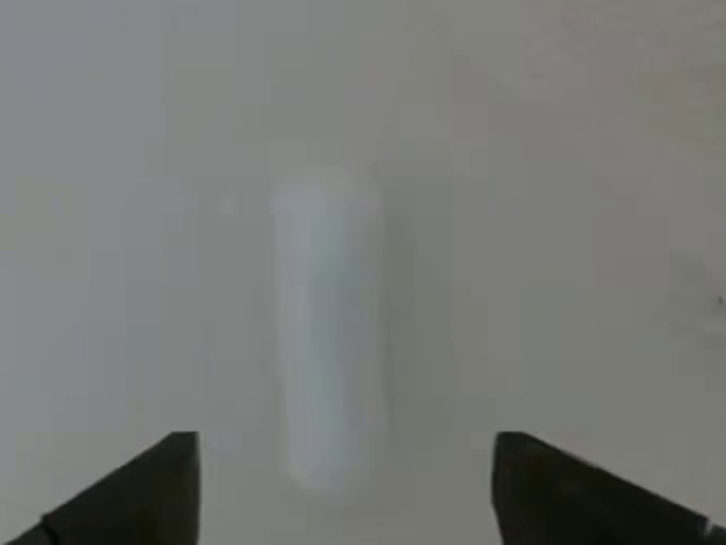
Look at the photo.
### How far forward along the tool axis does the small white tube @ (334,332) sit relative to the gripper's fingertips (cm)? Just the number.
9.5

